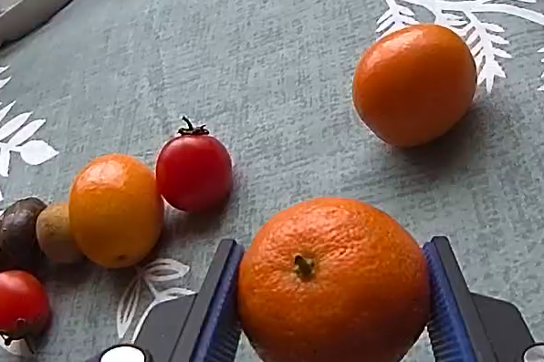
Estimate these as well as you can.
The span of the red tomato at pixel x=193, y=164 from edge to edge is 0.030 m.
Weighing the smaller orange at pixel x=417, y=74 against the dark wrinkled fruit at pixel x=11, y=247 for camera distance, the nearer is the smaller orange.
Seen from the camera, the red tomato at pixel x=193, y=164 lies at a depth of 0.198 m.
